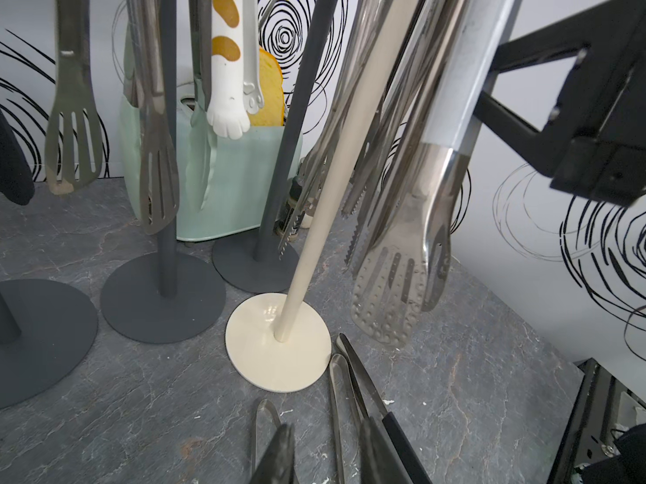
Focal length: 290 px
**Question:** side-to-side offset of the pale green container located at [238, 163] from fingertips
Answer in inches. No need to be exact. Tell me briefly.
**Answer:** Roughly 5 inches left.

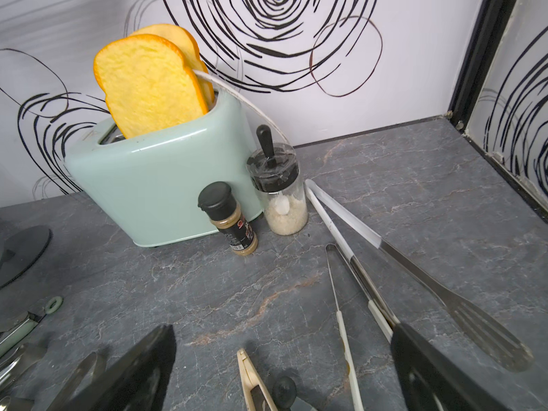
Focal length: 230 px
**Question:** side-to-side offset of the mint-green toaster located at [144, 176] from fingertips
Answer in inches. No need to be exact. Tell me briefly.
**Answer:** Roughly 7 inches left.

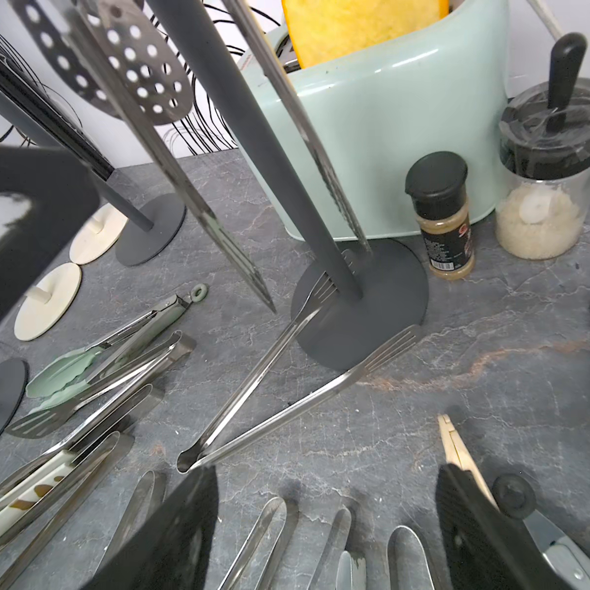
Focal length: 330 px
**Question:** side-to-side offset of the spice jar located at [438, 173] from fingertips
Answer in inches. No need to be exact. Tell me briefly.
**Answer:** Roughly 3 inches right.

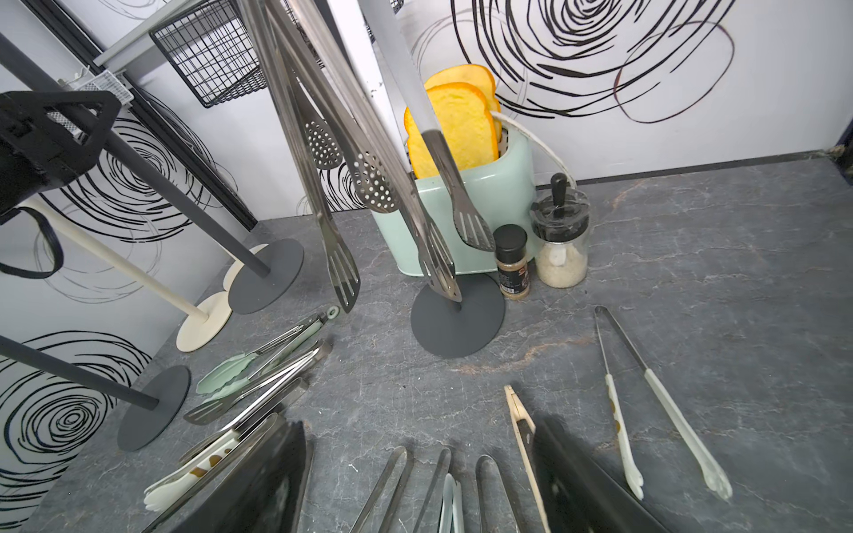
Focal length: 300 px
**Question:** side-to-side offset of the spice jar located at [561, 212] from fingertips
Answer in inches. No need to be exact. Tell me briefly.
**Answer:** Roughly 6 inches right.

